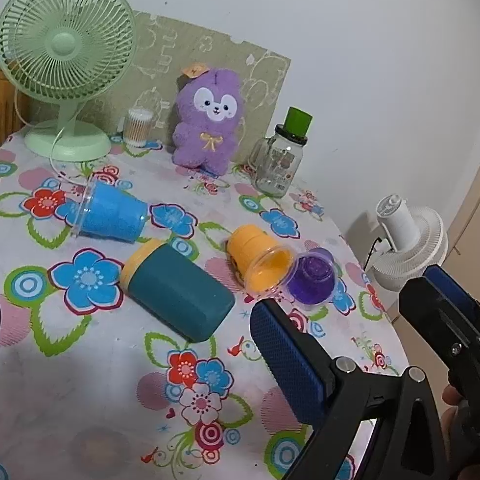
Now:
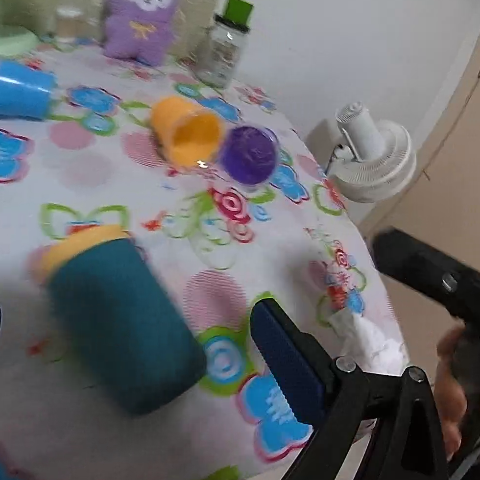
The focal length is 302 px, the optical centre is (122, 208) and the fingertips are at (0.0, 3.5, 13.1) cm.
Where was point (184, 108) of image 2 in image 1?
[262, 244]
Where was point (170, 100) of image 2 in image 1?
[246, 228]
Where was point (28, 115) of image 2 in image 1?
[118, 237]
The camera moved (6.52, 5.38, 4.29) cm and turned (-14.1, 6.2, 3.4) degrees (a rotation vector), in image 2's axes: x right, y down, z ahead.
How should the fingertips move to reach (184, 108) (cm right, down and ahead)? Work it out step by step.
Same point in image 1: (262, 244)
Lens distortion: too large to triangulate
Depth by eye ≈ 30.6 cm
Right of the camera ≈ 6.6 cm
Down from the camera ≈ -10.7 cm
Offset = (right, down, depth) - fingertips = (6.6, -10.7, 30.6) - (0.0, 3.5, 13.1) = (6.6, -14.2, 17.5) cm
Is that point where the fingertips would close? no
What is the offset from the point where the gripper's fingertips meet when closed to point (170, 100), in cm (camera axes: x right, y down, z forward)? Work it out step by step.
Same point in image 1: (246, 228)
Lens distortion: too large to triangulate
Depth by eye ≈ 33.6 cm
Right of the camera ≈ 5.6 cm
Down from the camera ≈ -12.8 cm
Offset = (right, down, depth) - fingertips = (5.6, -12.8, 33.6) - (0.0, 3.5, 13.1) = (5.6, -16.3, 20.5) cm
Is that point where the fingertips would close? no
